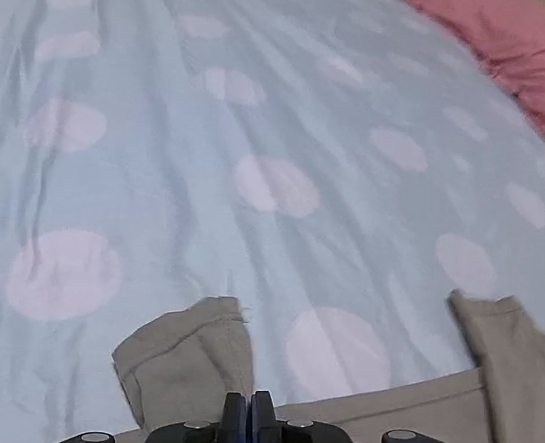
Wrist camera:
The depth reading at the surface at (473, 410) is 0.27 meters.
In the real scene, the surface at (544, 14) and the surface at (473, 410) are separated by 0.97 meters, point to point.
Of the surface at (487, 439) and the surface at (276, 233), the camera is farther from the surface at (276, 233).
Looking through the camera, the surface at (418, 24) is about 0.86 meters away.
